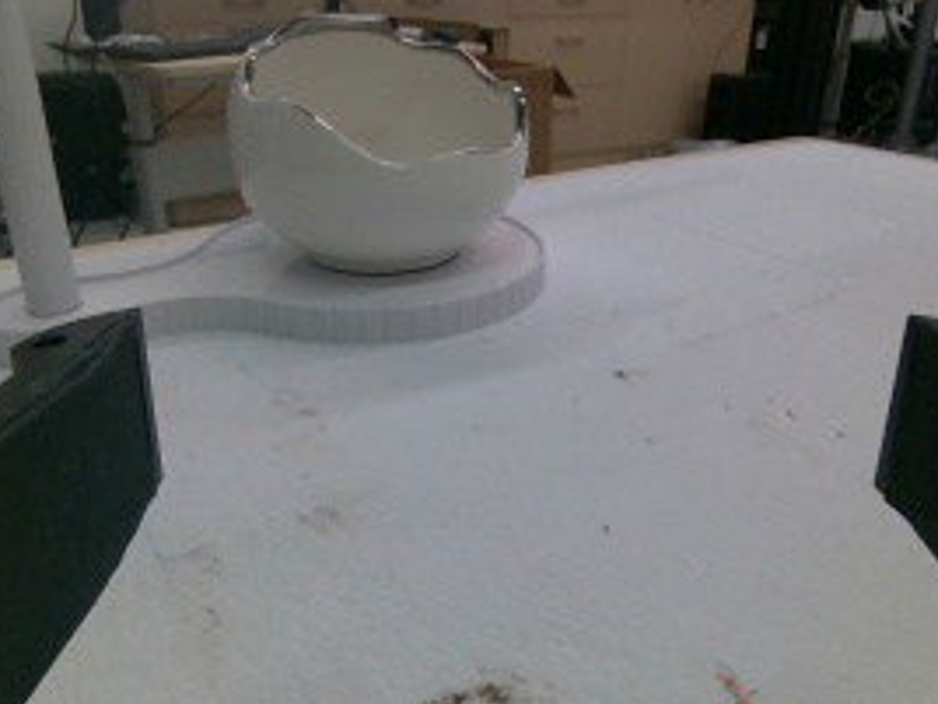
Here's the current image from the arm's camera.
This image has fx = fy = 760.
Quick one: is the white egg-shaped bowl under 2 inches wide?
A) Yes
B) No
B) No
